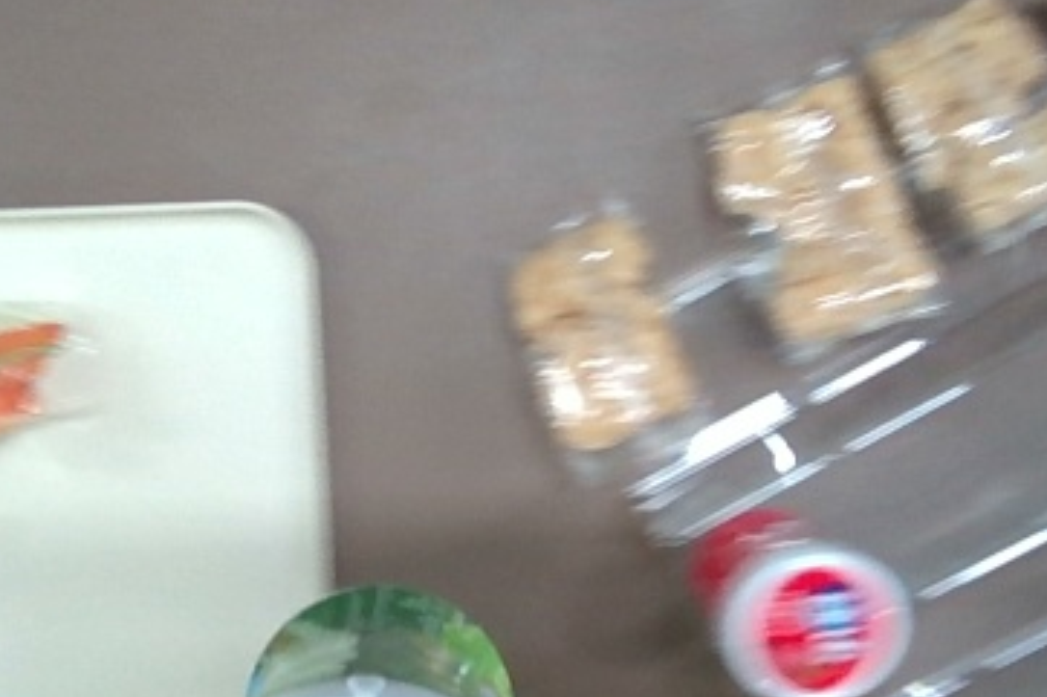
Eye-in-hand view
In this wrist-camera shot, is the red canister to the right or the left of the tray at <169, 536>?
right

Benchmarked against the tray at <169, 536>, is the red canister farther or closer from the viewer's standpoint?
closer

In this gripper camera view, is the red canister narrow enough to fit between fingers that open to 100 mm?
yes

